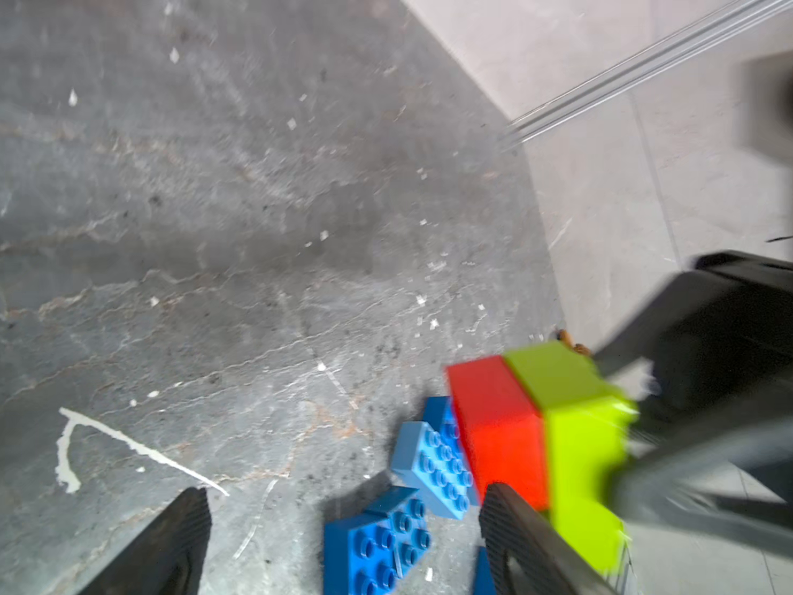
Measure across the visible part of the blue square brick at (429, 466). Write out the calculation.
Real span ≈ 7.1 cm
Edge pixels: (399, 434), (467, 508)
Span in pixels = sqrt((467 - 399)^2 + (508 - 434)^2) = 100 px
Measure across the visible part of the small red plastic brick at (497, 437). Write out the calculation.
Real span ≈ 2.1 cm
Edge pixels: (463, 445), (542, 427)
Span in pixels = sqrt((542 - 463)^2 + (445 - 427)^2) = 81 px
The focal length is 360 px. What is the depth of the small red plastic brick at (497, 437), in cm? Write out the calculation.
Depth = focal length * real span / span in pixels = 360 * 2.1 / 81 = 9.3 cm
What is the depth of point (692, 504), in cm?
9.5
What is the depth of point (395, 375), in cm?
25.4
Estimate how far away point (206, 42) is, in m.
0.196
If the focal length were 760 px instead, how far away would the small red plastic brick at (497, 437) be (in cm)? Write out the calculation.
Depth = focal length * real span / span in pixels = 760 * 2.1 / 81 = 19.7 cm
